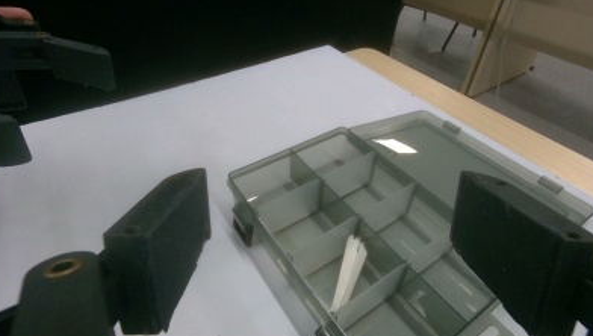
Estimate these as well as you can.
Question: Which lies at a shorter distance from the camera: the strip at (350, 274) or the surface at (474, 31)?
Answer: The strip at (350, 274)

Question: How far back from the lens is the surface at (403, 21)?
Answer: About 251.4 cm

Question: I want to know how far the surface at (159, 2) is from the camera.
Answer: About 73.5 cm

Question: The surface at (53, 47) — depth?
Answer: About 19.9 cm

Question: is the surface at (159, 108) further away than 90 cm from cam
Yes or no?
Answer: No

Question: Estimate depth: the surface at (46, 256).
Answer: About 26.9 cm

